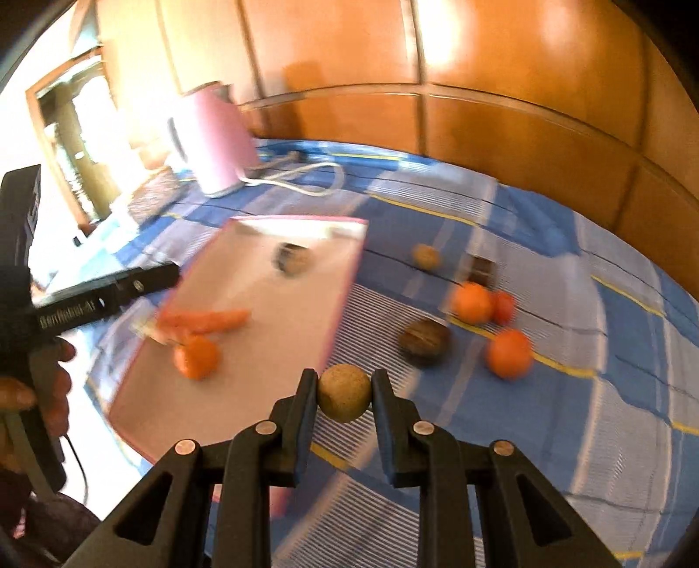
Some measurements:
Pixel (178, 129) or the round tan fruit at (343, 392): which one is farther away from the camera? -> Pixel (178, 129) is farther.
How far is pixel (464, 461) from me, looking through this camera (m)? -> Approximately 0.064 metres.
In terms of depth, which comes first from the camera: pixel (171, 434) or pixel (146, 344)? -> Pixel (171, 434) is nearer.
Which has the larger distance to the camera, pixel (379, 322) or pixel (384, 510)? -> Pixel (379, 322) sits farther back.
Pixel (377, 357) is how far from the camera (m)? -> It's about 0.216 metres away.
